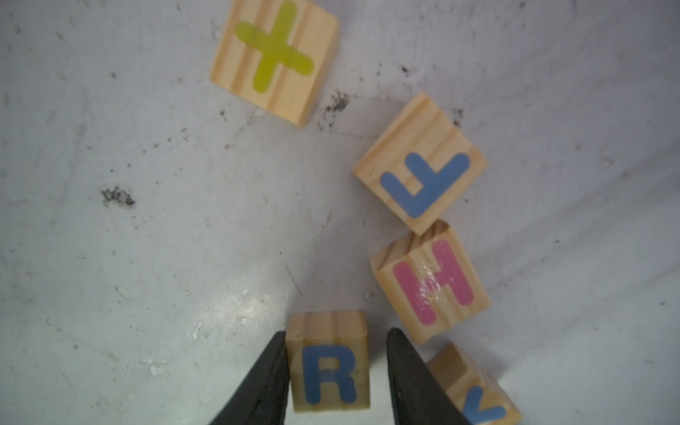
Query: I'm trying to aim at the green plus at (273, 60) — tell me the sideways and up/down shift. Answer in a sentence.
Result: Translate 0.019m left and 0.092m up.
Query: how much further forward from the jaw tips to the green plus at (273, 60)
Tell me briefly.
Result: Around 0.016m to go.
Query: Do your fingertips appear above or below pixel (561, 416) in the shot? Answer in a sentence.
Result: The fingertips appear above pixel (561, 416) in the shot.
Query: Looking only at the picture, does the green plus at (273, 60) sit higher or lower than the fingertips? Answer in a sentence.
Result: The green plus at (273, 60) is higher in the picture.
